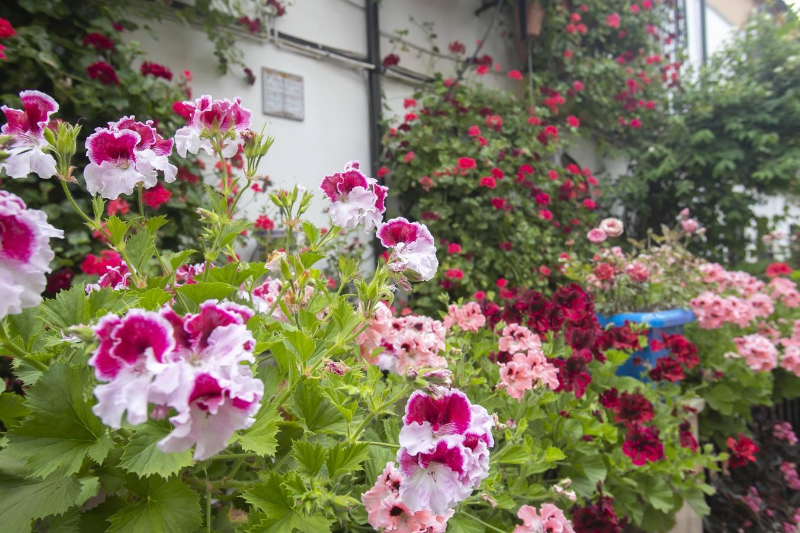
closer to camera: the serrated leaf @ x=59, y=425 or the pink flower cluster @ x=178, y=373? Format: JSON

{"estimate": "pink flower cluster"}

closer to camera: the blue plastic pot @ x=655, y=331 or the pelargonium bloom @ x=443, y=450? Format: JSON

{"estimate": "pelargonium bloom"}

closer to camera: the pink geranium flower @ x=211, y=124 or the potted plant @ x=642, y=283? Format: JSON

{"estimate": "pink geranium flower"}

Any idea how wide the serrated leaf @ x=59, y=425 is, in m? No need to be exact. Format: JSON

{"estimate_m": 0.07}

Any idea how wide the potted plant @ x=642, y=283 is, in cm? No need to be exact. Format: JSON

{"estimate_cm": 39}

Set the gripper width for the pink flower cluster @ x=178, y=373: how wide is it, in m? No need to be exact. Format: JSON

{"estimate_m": 0.09}

